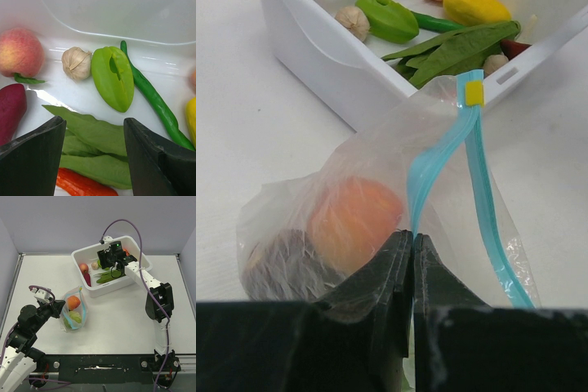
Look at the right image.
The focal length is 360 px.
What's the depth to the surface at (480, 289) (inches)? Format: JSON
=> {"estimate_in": 14.9}
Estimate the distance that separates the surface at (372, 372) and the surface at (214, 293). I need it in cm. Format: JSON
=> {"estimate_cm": 32.0}
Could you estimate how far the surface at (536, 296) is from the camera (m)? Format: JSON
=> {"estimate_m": 0.381}
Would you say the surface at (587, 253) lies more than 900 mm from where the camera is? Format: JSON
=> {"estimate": false}
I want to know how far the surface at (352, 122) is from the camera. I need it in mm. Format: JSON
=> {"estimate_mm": 425}
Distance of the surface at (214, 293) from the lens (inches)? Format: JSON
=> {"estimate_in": 13.1}
